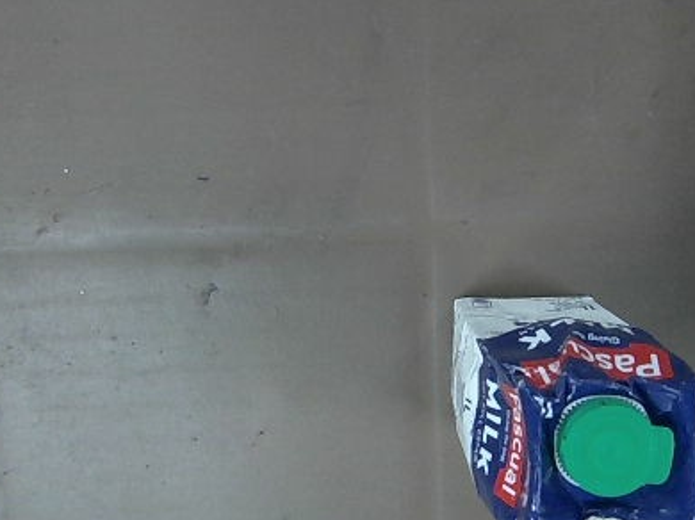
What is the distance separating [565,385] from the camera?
266mm

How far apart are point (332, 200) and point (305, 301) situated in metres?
0.057

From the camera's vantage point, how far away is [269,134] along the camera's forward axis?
0.444 m

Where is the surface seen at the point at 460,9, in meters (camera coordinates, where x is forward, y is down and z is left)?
(0.433, -0.130, -0.059)

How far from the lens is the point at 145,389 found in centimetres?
46.0

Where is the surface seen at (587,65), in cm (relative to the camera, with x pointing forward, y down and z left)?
(43.3, -10.2, -12.6)

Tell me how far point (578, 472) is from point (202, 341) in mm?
251

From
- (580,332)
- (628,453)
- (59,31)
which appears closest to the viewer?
(628,453)

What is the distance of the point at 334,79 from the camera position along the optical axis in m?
0.440

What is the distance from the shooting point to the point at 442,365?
1.482ft

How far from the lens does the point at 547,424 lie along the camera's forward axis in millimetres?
264

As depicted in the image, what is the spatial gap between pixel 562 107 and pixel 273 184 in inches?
6.25

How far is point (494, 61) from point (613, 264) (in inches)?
4.97

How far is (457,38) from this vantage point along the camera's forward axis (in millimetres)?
435

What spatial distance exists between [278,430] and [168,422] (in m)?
0.062

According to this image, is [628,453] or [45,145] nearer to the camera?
[628,453]

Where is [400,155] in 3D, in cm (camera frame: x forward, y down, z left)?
(44.2, -5.6, -2.8)

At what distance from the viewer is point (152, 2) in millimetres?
441

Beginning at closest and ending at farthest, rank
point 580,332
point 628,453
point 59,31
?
point 628,453 → point 580,332 → point 59,31

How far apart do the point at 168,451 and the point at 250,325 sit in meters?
0.087

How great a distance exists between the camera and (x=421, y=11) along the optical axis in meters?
0.435

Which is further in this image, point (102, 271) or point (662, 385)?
point (102, 271)
